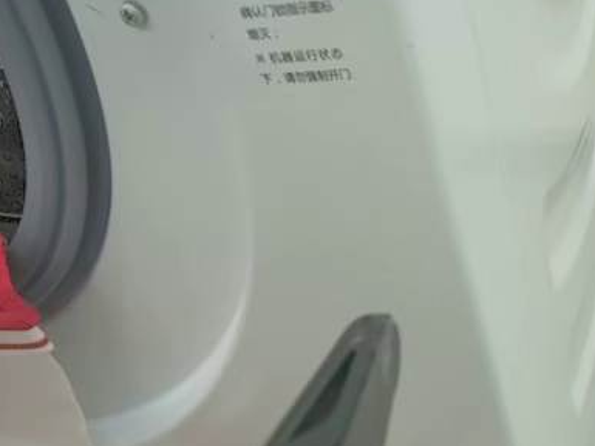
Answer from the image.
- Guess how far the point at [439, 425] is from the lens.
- approx. 13.0 inches
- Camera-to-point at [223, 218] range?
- approx. 12.6 inches
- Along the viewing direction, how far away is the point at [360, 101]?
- approx. 9.9 inches
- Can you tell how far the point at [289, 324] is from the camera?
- approx. 12.7 inches
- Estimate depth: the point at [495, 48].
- approx. 11.9 inches
